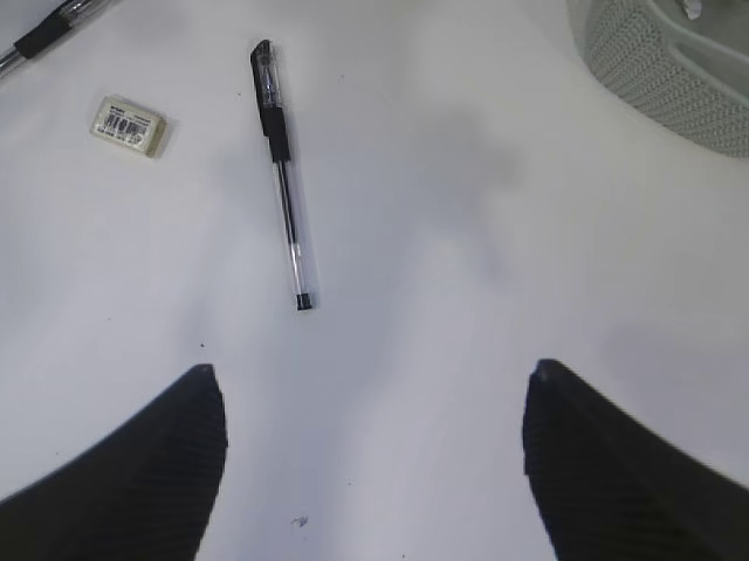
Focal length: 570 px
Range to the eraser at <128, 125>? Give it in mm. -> 313 millimetres
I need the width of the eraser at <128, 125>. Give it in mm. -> 24 millimetres
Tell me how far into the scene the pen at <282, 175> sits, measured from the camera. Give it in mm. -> 319 millimetres
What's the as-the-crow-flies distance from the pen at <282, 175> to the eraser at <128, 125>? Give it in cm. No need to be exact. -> 9 centimetres
